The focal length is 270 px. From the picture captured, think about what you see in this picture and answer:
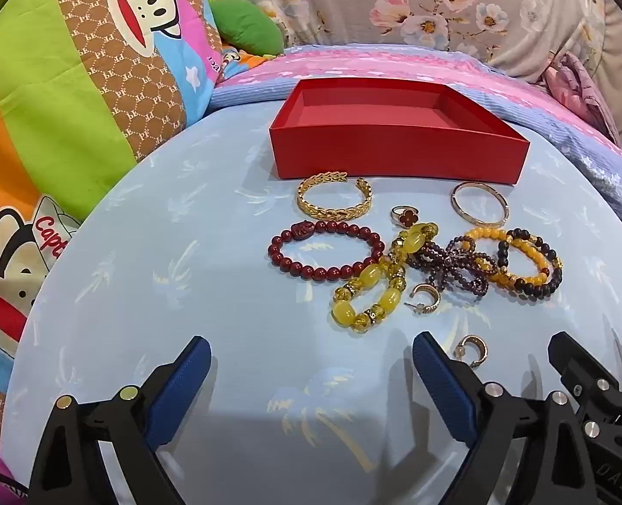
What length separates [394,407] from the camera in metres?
0.101

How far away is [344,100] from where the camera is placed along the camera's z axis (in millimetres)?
376

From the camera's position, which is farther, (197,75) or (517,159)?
(197,75)

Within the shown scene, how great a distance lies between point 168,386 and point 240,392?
0.152ft

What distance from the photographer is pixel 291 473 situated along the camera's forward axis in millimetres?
84

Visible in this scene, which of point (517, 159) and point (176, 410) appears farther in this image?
point (517, 159)

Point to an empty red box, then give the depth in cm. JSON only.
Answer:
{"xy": [395, 151], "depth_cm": 20.1}

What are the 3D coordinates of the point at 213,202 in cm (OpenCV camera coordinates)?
(-8.6, -4.5, 22.1)

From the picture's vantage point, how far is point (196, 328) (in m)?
0.138

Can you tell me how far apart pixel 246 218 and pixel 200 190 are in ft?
0.250

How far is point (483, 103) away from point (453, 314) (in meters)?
0.446

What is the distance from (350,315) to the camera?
0.132 meters

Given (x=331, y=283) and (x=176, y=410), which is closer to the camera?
(x=176, y=410)

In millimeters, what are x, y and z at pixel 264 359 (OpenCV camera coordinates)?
(-23, 53, 123)

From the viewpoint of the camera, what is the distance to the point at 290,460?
0.088 meters

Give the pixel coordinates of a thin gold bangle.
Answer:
(480, 204)

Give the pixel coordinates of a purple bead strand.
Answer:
(452, 266)

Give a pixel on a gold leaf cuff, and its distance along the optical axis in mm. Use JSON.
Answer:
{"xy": [335, 196], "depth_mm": 210}

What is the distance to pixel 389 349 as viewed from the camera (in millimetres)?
121

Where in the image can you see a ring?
[402, 216]

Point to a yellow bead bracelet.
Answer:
(374,289)

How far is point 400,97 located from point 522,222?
0.293 meters

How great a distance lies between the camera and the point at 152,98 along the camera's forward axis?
29.5 centimetres
